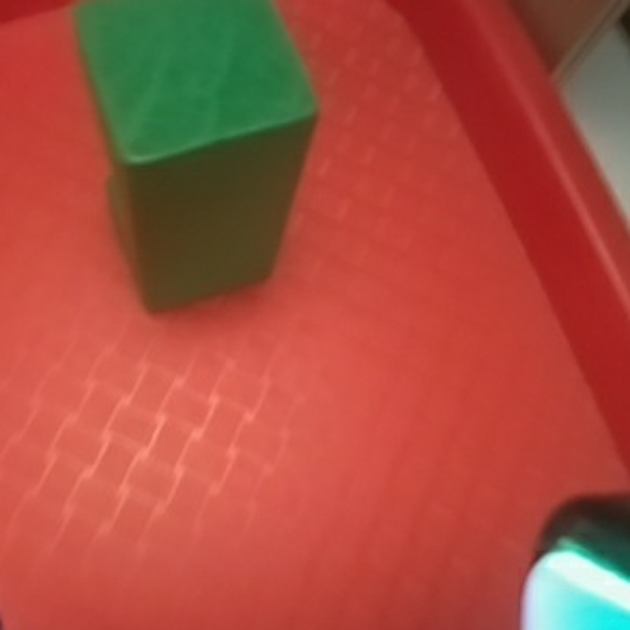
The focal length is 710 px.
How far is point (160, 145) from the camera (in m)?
0.098
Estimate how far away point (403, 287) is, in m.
0.164
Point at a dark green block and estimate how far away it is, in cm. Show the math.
Pixel: (190, 59)
Endpoints: (113, 157), (317, 111)
Span in the image = √((317 - 113)² + (157 - 111)²) = 209 px
True span ≈ 3.0 cm
Distance = focal length · true span / span in the image = 710 · 3.0 / 209 = 10.2 cm
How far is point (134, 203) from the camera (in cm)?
10.7
